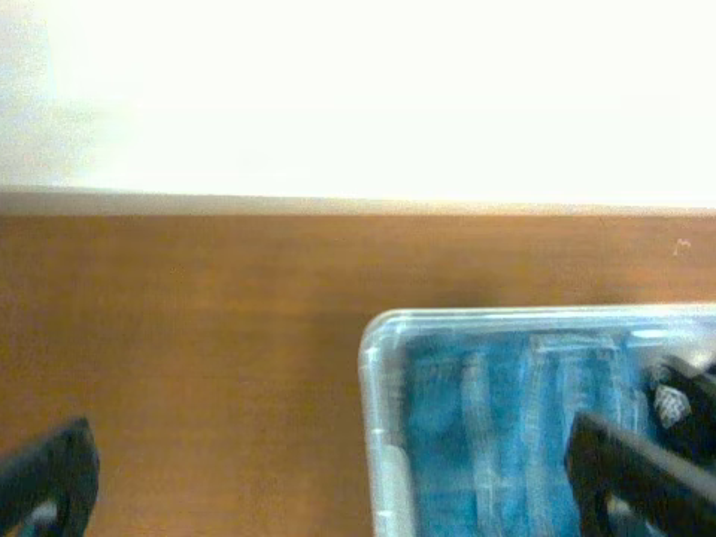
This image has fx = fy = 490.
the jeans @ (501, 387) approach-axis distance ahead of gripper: 21.5 centimetres.
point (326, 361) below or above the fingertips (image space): Above.
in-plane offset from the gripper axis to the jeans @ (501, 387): Right: 12.4 centimetres; down: 16.5 centimetres.
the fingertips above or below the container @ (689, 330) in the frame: Below.
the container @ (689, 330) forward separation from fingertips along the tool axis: 26.0 centimetres.
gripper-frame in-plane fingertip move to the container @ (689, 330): Right: 28.9 centimetres; down: 14.4 centimetres.
